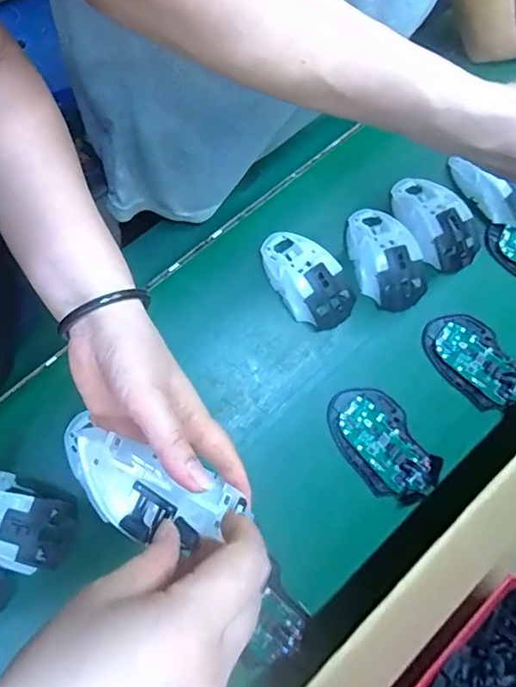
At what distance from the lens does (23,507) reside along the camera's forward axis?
0.449 meters

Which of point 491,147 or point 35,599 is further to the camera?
point 35,599

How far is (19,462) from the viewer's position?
0.487 metres

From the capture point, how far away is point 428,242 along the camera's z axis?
579 mm

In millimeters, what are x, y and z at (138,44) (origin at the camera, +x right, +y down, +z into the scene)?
(-85, -214, 321)

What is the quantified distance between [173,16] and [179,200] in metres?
0.273

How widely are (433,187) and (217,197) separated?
245mm

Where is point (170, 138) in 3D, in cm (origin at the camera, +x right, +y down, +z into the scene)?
(-7.8, -18.2, 41.4)

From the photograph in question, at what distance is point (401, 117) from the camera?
0.305m

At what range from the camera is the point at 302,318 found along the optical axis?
21.71 inches

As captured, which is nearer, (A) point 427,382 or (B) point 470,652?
(B) point 470,652

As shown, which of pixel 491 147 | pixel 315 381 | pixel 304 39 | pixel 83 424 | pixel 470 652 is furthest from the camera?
pixel 315 381

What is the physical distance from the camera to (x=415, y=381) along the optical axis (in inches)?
22.24

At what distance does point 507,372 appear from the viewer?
575 mm

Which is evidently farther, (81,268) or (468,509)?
(468,509)

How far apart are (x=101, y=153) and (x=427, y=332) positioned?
0.384m

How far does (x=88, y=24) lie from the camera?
1.038 ft

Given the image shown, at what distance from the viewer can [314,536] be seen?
53.5 centimetres

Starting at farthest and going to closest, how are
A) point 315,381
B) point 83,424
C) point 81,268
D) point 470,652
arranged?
1. point 315,381
2. point 83,424
3. point 470,652
4. point 81,268

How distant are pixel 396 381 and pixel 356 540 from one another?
0.157 meters

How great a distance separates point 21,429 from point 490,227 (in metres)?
0.556

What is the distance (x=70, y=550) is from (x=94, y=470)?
22.4 cm

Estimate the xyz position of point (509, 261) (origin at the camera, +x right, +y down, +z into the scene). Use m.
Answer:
(0.276, -0.101, 0.607)
